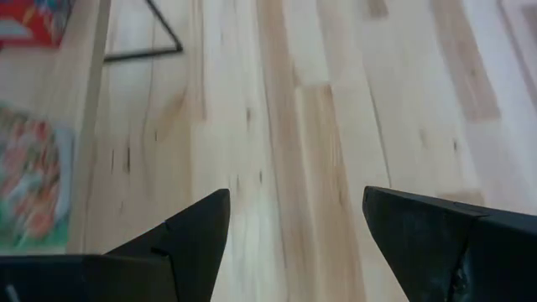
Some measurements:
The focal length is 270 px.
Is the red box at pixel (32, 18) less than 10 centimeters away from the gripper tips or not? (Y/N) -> N
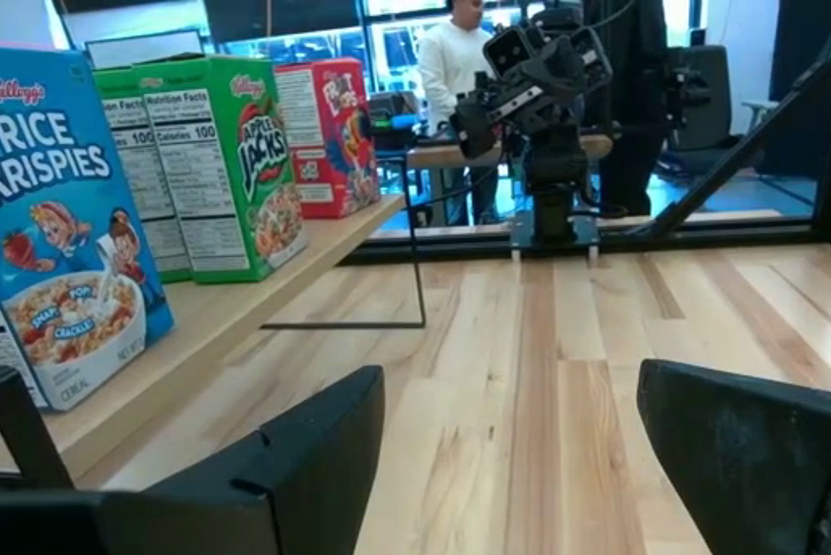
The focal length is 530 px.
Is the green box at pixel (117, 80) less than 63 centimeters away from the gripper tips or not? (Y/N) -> Y
